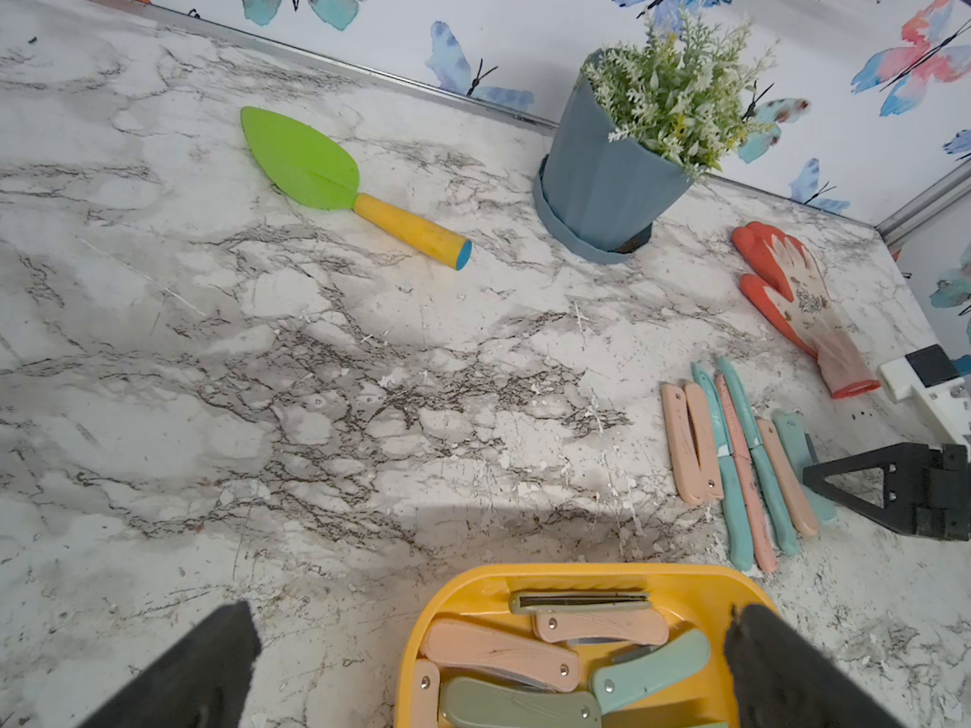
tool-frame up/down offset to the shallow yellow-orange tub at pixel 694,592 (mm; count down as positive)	187
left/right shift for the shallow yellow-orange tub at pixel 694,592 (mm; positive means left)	-138
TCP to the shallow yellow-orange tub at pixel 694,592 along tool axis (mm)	154
